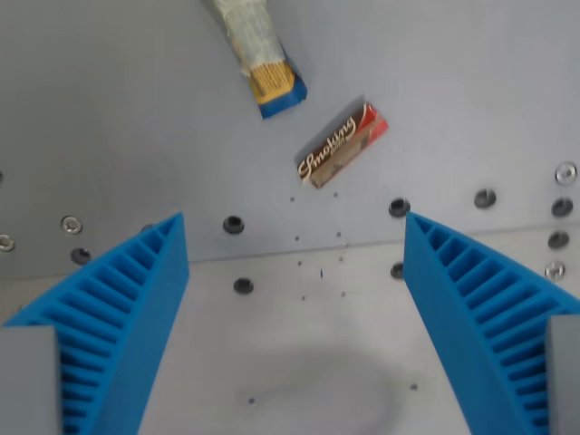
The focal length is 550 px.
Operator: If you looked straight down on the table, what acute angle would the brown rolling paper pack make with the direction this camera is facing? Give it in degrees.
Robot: 47
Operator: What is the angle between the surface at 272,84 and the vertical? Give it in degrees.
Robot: 73
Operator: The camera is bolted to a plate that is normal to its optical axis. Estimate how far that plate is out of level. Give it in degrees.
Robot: 25
